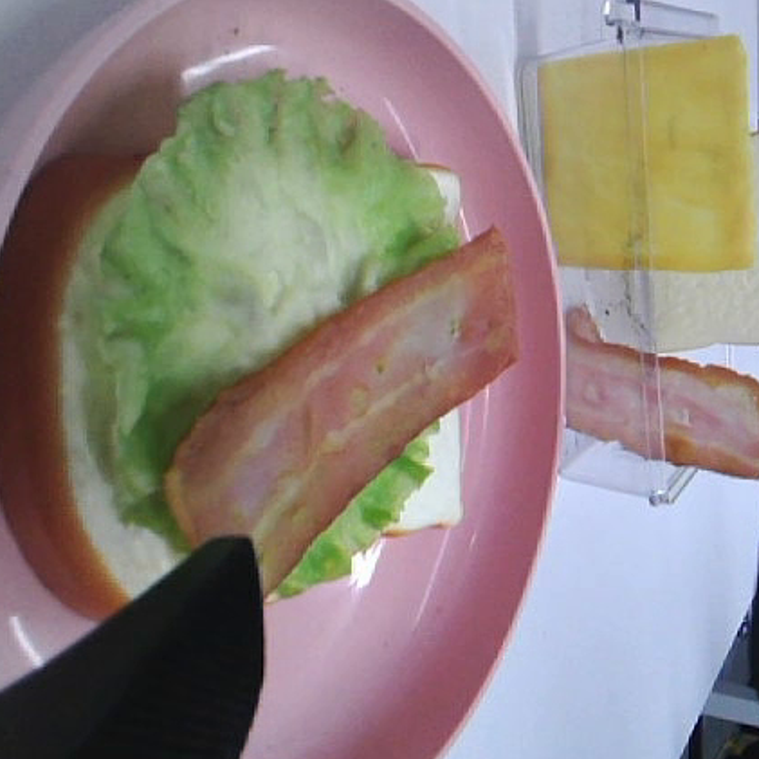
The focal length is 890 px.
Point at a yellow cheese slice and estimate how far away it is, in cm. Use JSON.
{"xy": [662, 201], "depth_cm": 32.5}
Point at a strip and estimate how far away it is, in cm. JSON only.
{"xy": [285, 446], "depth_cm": 19.1}
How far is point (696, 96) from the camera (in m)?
0.307
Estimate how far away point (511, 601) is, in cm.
29.0
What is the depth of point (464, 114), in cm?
25.5
